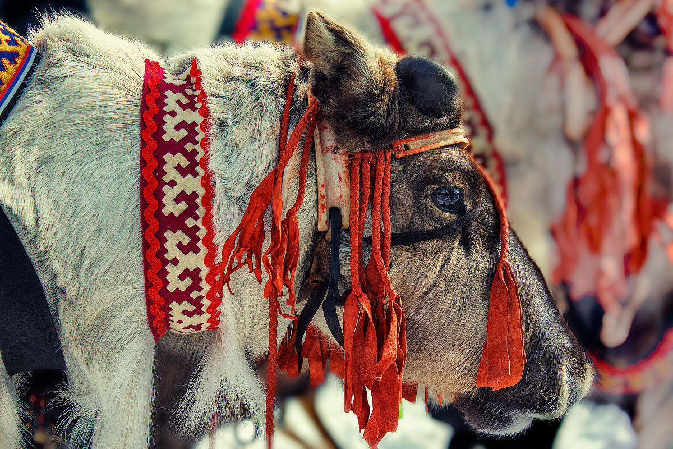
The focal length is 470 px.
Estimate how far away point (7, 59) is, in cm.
47.4
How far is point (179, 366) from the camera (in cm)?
60.6
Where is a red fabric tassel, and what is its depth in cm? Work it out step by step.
Location: (502, 313)
Opposite edges: (468, 154), (504, 385)
Size in pixels = √((504 − 468)² + (385 − 154)²) = 234 px
True size ≈ 25.0 cm
Distance from the camera = focal length × true size / size in pixels = 470 × 25.0 / 234 = 50.2 cm
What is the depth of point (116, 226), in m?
0.468
